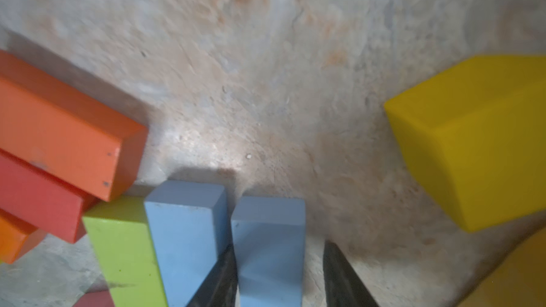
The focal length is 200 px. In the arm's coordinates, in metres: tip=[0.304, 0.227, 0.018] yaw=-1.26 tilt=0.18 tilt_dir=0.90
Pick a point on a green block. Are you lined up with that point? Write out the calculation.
Green block: at (124, 252)
Going straight down, the gripper lands at: (283, 250)
Error right in the picture ≈ -0.072 m
Error up in the picture ≈ 0.001 m
Picture right, in the arm's axes = (cos(yaw), sin(yaw)) = (cos(-1.26), sin(-1.26)) = (0.306, -0.952)
Picture up, in the arm's axes = (-sin(yaw), cos(yaw)) = (0.952, 0.306)
Move = error right × picture right + error up × picture up = -0.072 × (0.306, -0.952) + 0.001 × (0.952, 0.306) = (-0.021, 0.069) m
New position = tip + move = (0.304, 0.227) + (-0.021, 0.069) = (0.283, 0.296) m
Length of the move = √((-0.021)² + 0.069²) = 0.072 m
Lined up (within 0.02 m)? 0.072 ≥ 0.02, so no
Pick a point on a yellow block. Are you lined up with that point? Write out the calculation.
Yellow block: at (487, 138)
Going straight down, the gripper lands at: (283, 250)
Error right in the picture ≈ 0.047 m
Error up in the picture ≈ 0.064 m
Picture right, in the arm's axes = (cos(yaw), sin(yaw)) = (cos(-1.26), sin(-1.26)) = (0.306, -0.952)
Picture up, in the arm's axes = (-sin(yaw), cos(yaw)) = (0.952, 0.306)
Move = error right × picture right + error up × picture up = 0.047 × (0.306, -0.952) + 0.064 × (0.952, 0.306) = (0.075, -0.025) m
New position = tip + move = (0.304, 0.227) + (0.075, -0.025) = (0.379, 0.202) m
Length of the move = √(0.075² + (-0.025)²) = 0.079 m
Lined up (within 0.02 m)? 0.079 ≥ 0.02, so no
